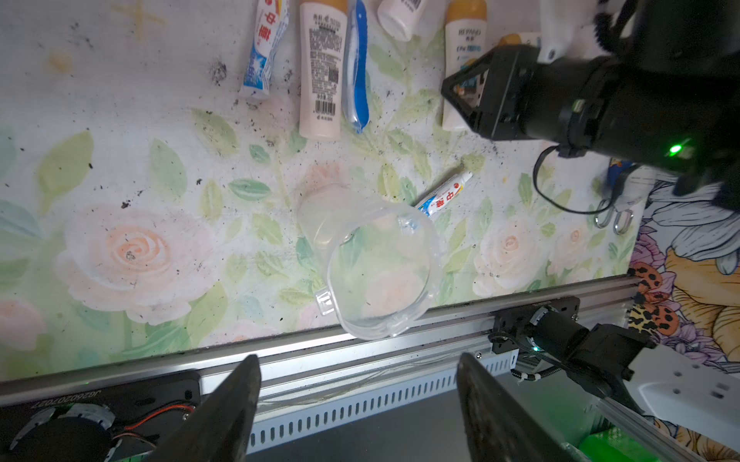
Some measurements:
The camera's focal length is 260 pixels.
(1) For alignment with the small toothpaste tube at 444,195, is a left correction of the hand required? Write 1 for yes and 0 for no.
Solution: 0
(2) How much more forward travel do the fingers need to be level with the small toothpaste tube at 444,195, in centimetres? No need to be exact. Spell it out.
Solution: twenty-three centimetres
